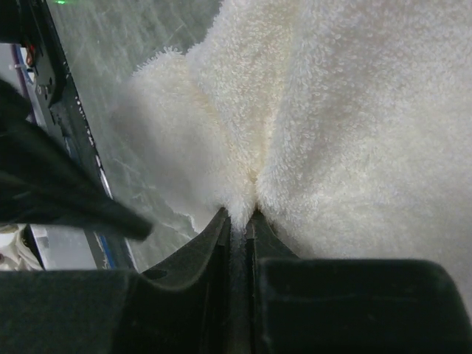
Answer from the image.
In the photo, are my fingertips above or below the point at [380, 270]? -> Above
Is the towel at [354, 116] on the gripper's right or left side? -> Right
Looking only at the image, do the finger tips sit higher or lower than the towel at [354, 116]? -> Lower
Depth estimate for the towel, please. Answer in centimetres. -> 10.4 centimeters
